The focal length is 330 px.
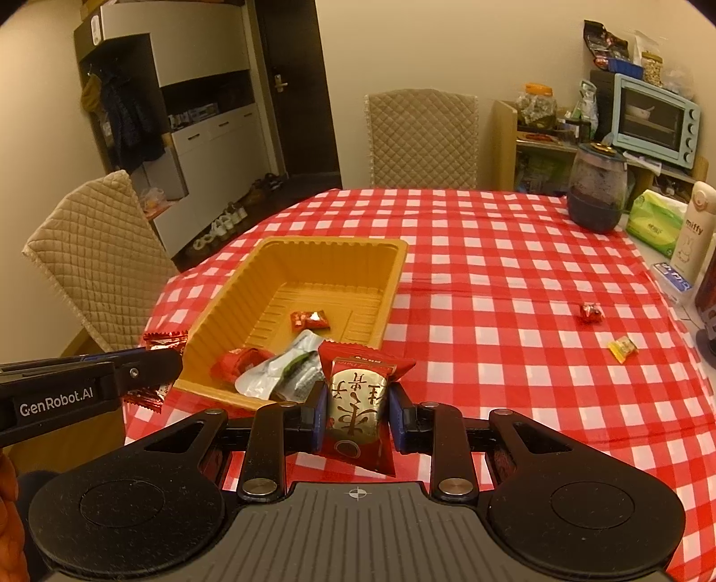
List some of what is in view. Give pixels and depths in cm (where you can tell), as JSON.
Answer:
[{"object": "red-checked cloth", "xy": [492, 251], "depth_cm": 51.0}, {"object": "dark jar", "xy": [598, 188], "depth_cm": 47.9}, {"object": "blue oven", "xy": [654, 119]}, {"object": "green tissue pack", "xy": [656, 222]}, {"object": "white flask", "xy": [694, 228]}]

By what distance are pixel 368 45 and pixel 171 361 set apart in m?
1.530

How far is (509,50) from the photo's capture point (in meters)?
0.976

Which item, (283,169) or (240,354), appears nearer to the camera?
(240,354)

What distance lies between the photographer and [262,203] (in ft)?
9.316

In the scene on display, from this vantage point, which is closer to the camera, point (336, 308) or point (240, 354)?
point (240, 354)

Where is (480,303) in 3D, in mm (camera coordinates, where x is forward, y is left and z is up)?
(418, -162, 7)

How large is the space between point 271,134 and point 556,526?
3526 mm

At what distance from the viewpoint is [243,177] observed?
276.6cm

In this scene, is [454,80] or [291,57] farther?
[291,57]

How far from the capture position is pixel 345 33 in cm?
110.1

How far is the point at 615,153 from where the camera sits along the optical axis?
17.73 inches

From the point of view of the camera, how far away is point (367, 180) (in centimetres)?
155.6

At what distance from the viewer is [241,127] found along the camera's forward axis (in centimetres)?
257.4

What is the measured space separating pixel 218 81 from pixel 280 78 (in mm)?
676

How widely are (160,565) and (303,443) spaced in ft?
0.199

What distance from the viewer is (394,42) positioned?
1.091 metres

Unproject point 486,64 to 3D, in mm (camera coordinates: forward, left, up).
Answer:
(1050, -546, 1034)
